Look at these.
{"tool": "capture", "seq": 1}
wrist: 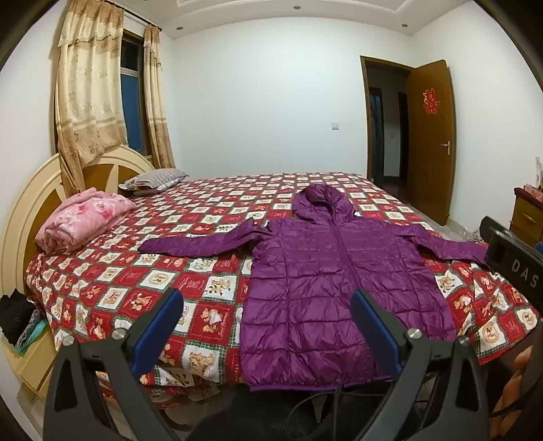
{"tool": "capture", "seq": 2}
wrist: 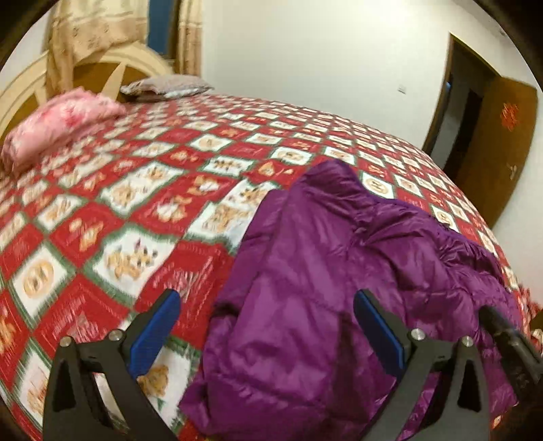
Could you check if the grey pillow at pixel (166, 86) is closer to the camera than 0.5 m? nope
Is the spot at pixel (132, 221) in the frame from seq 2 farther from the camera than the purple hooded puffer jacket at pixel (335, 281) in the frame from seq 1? nope
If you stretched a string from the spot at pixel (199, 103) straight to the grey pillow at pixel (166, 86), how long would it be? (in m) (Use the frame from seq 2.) about 0.38 m
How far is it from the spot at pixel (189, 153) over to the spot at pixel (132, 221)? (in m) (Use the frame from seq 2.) about 0.23 m
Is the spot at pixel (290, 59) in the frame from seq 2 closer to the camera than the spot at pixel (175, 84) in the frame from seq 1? yep
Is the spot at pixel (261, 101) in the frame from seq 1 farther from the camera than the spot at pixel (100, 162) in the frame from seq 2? yep
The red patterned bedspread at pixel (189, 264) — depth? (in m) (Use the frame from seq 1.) about 0.57 m
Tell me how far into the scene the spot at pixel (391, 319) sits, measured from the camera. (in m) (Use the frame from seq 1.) about 0.08 m
